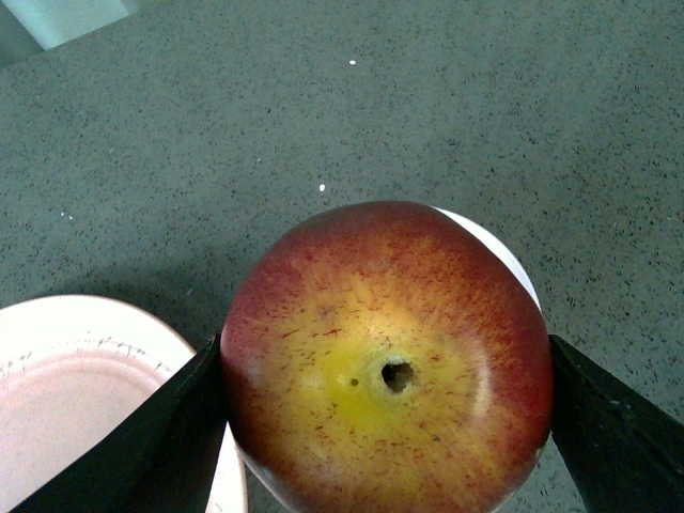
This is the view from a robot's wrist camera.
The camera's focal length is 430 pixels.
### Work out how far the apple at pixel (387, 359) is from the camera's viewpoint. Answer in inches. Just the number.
3

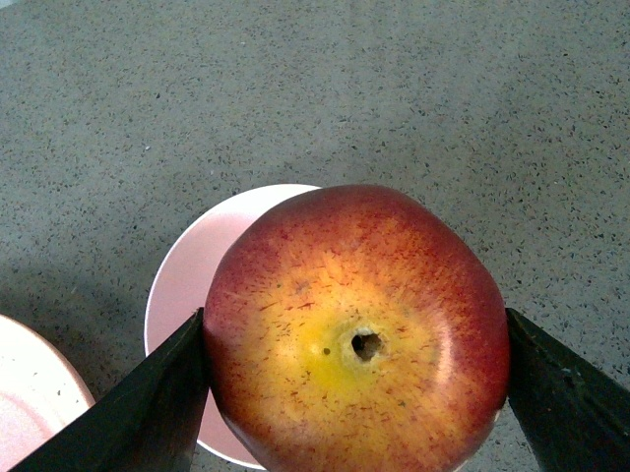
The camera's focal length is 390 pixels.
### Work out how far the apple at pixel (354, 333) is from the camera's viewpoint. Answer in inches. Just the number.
3

